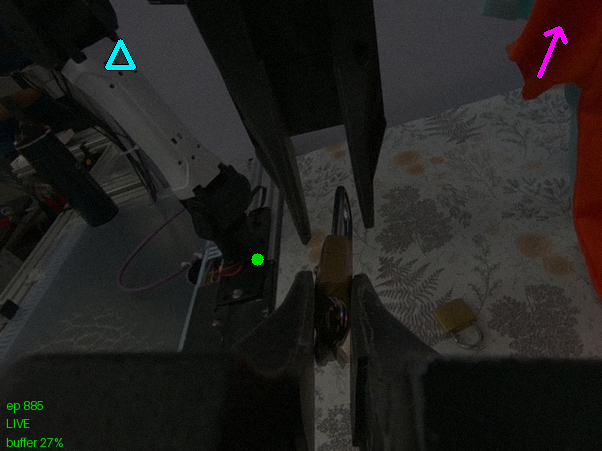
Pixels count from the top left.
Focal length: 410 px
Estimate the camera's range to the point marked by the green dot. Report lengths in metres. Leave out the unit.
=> 0.619
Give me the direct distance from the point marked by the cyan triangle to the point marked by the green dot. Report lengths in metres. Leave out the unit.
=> 0.315
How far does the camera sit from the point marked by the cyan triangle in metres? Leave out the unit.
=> 0.479
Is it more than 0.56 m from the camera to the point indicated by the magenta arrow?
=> no
